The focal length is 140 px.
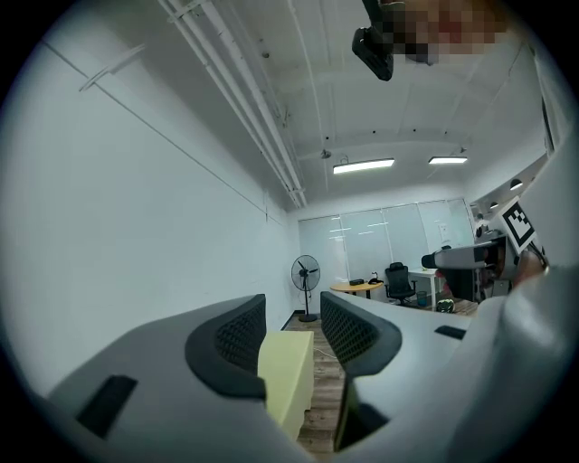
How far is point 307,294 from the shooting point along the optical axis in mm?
2809

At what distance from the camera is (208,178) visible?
109.4 cm

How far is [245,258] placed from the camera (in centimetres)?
151.4

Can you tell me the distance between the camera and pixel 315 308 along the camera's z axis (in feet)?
9.108

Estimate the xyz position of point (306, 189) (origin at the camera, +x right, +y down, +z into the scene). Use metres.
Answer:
(0.425, -1.085, 3.559)

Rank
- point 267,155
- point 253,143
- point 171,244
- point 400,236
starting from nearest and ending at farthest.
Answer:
point 171,244
point 267,155
point 253,143
point 400,236

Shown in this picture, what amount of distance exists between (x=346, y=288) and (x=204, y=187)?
7.878 feet

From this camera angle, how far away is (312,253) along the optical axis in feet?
10.344

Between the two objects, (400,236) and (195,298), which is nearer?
(195,298)

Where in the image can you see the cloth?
(288, 366)

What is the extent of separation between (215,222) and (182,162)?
578 millimetres

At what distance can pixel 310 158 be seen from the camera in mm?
2896

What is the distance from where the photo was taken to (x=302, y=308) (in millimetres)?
2802

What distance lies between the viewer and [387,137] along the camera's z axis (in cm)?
223.3

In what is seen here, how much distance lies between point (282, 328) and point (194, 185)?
2.449 metres

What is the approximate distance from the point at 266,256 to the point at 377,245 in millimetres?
2484

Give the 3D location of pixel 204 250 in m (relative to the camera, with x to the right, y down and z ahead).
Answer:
(-0.683, 0.171, 0.977)

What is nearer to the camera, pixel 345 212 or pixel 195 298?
pixel 195 298
